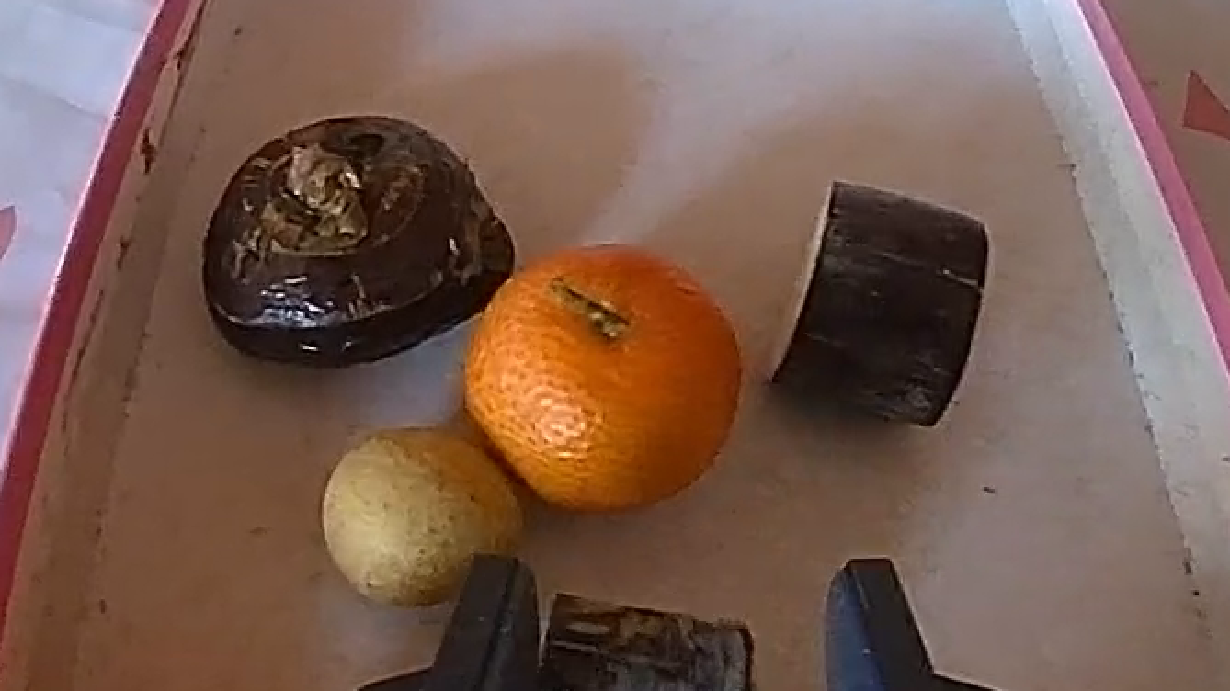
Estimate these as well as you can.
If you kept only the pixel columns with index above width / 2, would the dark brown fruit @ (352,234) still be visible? no
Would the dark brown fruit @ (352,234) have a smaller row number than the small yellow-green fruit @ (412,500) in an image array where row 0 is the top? yes
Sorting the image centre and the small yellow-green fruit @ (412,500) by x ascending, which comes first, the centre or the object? the object
